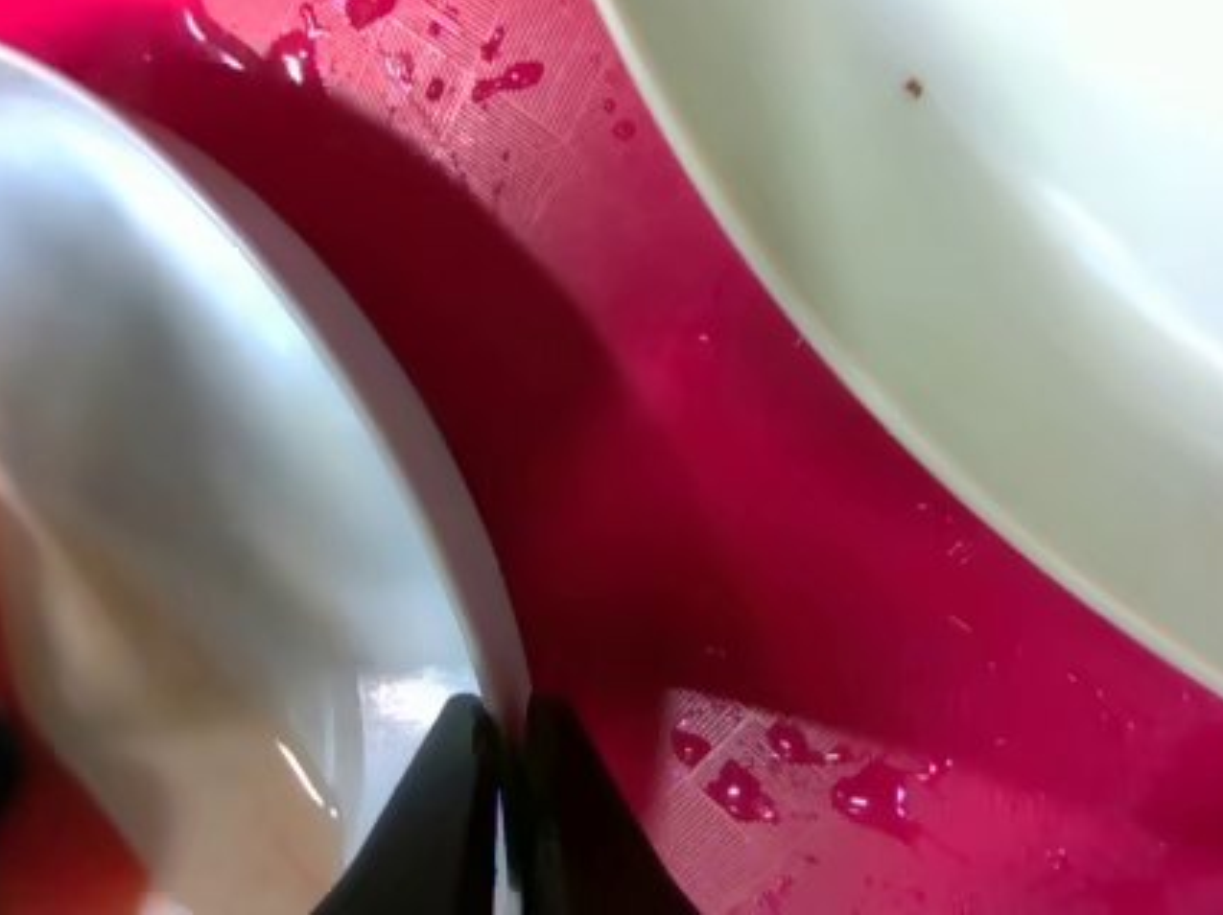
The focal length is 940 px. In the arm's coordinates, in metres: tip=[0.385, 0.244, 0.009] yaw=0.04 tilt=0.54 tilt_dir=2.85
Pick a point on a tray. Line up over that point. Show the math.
Tray: pixel (749, 597)
Going straight down, the gripper lands at: (578, 660)
Error right in the image ≈ 0.020 m
Error up in the image ≈ 0.013 m
Image right, in the arm's axes = (cos(yaw), sin(yaw)) = (cos(0.04), sin(0.04)) = (0.999, 0.040)
Image up, in the arm's axes = (-sin(yaw), cos(yaw)) = (-0.040, 0.999)
Move = error right × image right + error up × image up = 0.020 × (0.999, 0.040) + 0.013 × (-0.040, 0.999) = (0.019, 0.014) m
Goal = tip + move = (0.385, 0.244) + (0.019, 0.014) = (0.404, 0.258) m
Length of the move = √(0.019² + 0.014²) = 0.024 m
Already lined up (within 0.02 m)? 0.024 ≥ 0.02, so no
